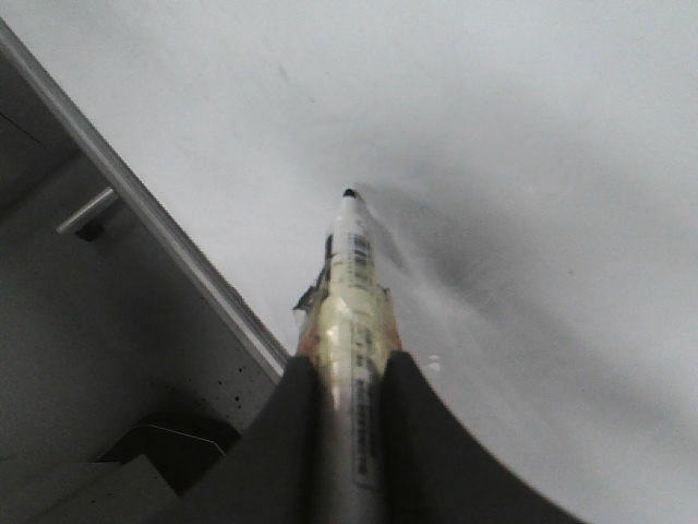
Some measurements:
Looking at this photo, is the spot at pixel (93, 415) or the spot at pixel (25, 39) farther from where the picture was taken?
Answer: the spot at pixel (93, 415)
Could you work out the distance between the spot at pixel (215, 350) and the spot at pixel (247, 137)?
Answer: 98.1cm
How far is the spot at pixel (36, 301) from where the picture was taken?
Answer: 119.3cm
